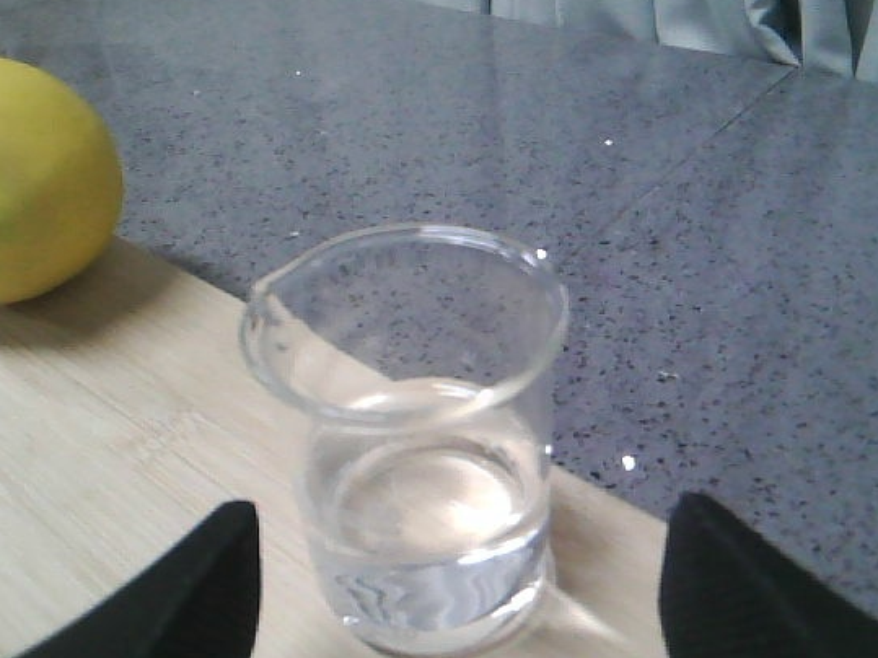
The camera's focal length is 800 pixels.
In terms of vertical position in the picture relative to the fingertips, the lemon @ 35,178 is further up.
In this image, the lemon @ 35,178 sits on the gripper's left.
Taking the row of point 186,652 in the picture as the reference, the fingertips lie above it.
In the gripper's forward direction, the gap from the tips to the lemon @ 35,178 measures 4 in.
